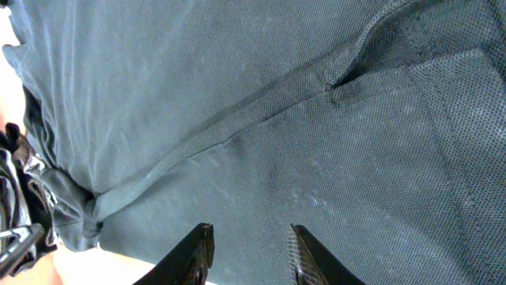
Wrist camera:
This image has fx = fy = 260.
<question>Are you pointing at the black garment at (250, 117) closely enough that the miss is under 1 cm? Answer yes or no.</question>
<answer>No.</answer>
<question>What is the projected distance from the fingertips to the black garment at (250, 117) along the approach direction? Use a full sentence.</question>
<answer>The black garment at (250, 117) lies ahead of the gripper tips, along the gripper axis, by 6.9 cm.</answer>
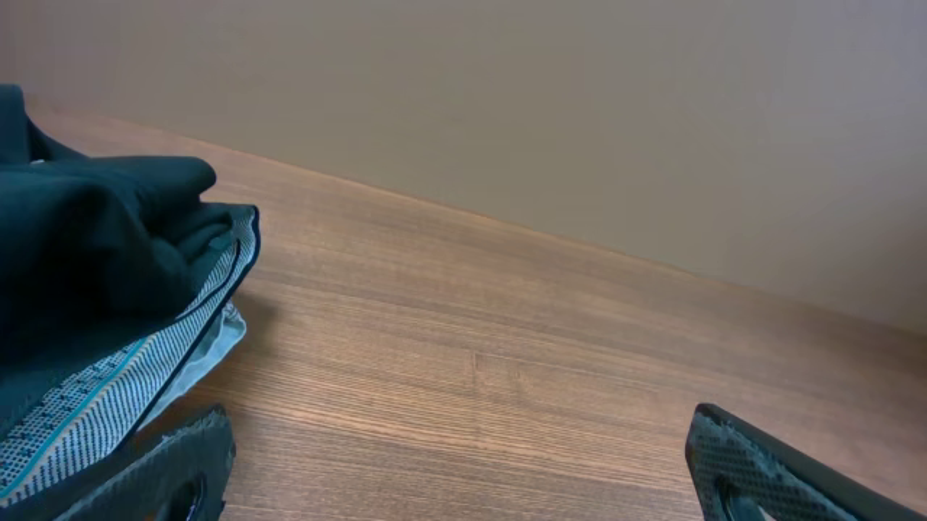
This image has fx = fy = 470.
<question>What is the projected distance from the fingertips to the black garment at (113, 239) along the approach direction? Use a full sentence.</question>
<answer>The black garment at (113, 239) lies ahead of the gripper tips, along the gripper axis, by 9.3 cm.</answer>
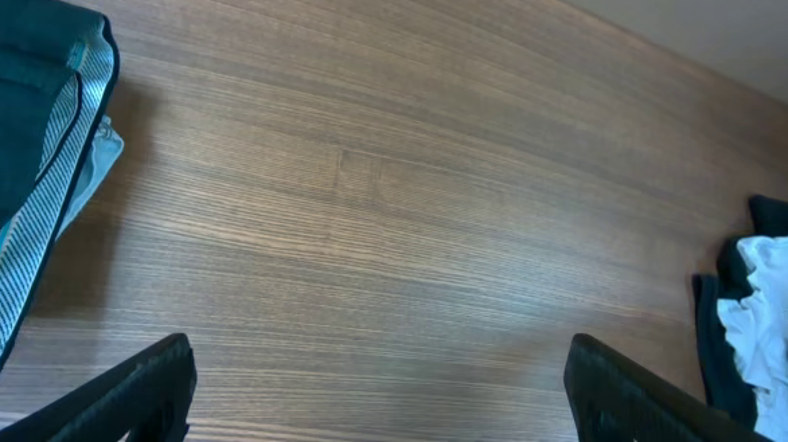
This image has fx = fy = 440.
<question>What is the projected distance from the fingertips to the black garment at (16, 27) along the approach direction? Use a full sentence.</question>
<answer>The black garment at (16, 27) lies ahead of the gripper tips, along the gripper axis, by 18.8 cm.</answer>
